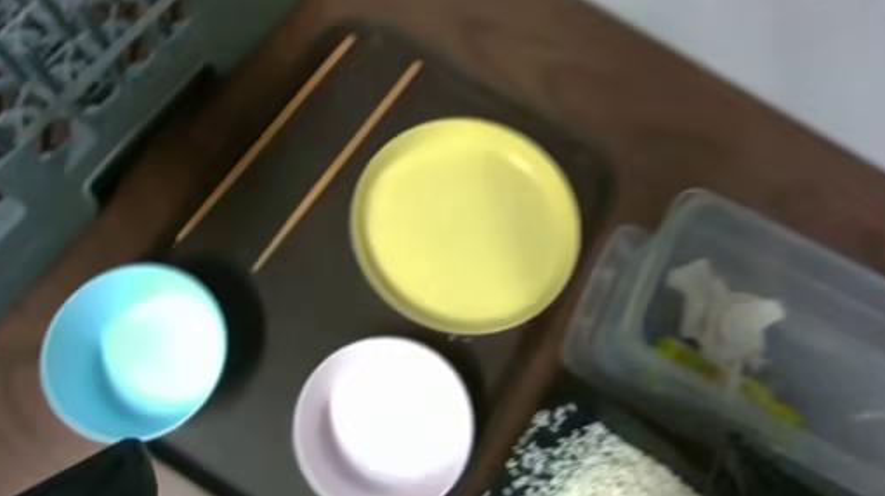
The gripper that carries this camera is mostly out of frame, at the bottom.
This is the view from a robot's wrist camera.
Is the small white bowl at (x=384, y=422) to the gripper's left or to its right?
Left!
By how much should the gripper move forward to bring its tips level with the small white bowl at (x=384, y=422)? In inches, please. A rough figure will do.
The small white bowl at (x=384, y=422) is 10in ahead.
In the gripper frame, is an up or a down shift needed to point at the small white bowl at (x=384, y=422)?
It's down in the gripper's frame.
